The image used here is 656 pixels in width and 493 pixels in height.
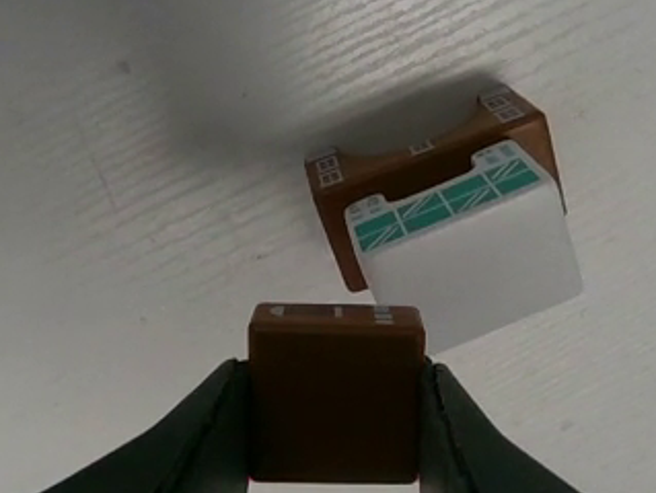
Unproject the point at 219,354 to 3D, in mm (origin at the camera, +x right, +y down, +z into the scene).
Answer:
(-33, 33, 243)

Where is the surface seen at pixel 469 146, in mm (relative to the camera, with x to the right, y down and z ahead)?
(34, -24, 193)

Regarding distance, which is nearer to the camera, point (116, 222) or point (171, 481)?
point (171, 481)

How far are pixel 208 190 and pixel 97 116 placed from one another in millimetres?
34

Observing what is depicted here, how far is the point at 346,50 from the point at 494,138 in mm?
46

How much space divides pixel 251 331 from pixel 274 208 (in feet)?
0.307

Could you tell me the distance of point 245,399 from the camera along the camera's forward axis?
132 millimetres

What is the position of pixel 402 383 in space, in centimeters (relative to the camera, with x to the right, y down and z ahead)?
(1.3, 2.3, 13.6)

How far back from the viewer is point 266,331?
5.32 inches

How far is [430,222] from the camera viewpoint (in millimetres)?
172

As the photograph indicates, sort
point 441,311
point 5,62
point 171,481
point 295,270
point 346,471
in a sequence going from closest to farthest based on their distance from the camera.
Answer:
point 171,481
point 346,471
point 441,311
point 5,62
point 295,270

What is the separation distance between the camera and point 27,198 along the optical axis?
21.8 cm

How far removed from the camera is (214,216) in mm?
225

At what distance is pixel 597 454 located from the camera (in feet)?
0.907

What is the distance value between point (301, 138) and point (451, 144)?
4.5 cm

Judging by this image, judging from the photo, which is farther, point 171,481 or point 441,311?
point 441,311

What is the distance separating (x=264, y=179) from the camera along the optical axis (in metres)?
0.222

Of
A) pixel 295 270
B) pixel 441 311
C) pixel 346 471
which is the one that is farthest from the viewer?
pixel 295 270

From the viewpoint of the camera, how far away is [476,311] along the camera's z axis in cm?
17.7

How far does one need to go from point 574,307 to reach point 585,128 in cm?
5.8

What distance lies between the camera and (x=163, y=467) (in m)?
0.091

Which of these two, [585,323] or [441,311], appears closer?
[441,311]

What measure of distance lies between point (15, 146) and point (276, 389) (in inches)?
4.55
